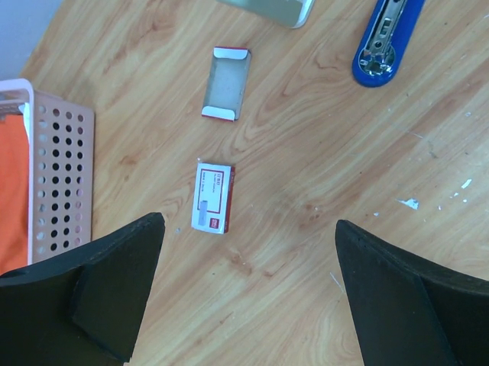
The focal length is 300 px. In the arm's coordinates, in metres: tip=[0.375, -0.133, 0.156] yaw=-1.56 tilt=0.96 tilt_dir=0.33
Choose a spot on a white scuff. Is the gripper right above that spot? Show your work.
White scuff: pixel (413, 203)
Going straight down, the gripper lands at: (310, 210)
Offset right in the image ≈ 0.085 m
Offset up in the image ≈ 0.009 m
Image right, in the arm's axes = (cos(yaw), sin(yaw)) = (cos(-1.56), sin(-1.56)) = (0.011, -1.000)
Image up, in the arm's axes = (-sin(yaw), cos(yaw)) = (1.000, 0.011)
Move = offset right × image right + offset up × image up = 0.085 × (0.011, -1.000) + 0.009 × (1.000, 0.011) = (0.010, -0.085) m
Target = tip + move = (0.375, -0.133) + (0.010, -0.085) = (0.385, -0.218) m
Length of the move = √(0.010² + (-0.085)²) = 0.086 m
Lined up (within 0.02 m)? 0.086 ≥ 0.02, so no
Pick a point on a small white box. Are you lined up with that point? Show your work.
Small white box: pixel (215, 179)
Going straight down, the gripper lands at: (310, 210)
Offset right in the image ≈ -0.092 m
Offset up in the image ≈ 0.027 m
Image right, in the arm's axes = (cos(yaw), sin(yaw)) = (cos(-1.56), sin(-1.56)) = (0.011, -1.000)
Image up, in the arm's axes = (-sin(yaw), cos(yaw)) = (1.000, 0.011)
Move = offset right × image right + offset up × image up = -0.092 × (0.011, -1.000) + 0.027 × (1.000, 0.011) = (0.026, 0.092) m
Target = tip + move = (0.375, -0.133) + (0.026, 0.092) = (0.401, -0.041) m
Length of the move = √(0.026² + 0.092²) = 0.096 m
Lined up (within 0.02 m)? 0.096 ≥ 0.02, so no
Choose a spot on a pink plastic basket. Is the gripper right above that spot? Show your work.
Pink plastic basket: pixel (59, 125)
Going straight down, the gripper lands at: (310, 210)
Offset right in the image ≈ -0.267 m
Offset up in the image ≈ 0.085 m
Image right, in the arm's axes = (cos(yaw), sin(yaw)) = (cos(-1.56), sin(-1.56)) = (0.011, -1.000)
Image up, in the arm's axes = (-sin(yaw), cos(yaw)) = (1.000, 0.011)
Move = offset right × image right + offset up × image up = -0.267 × (0.011, -1.000) + 0.085 × (1.000, 0.011) = (0.082, 0.268) m
Target = tip + move = (0.375, -0.133) + (0.082, 0.268) = (0.457, 0.135) m
Length of the move = √(0.082² + 0.268²) = 0.280 m
Lined up (within 0.02 m)? 0.280 ≥ 0.02, so no
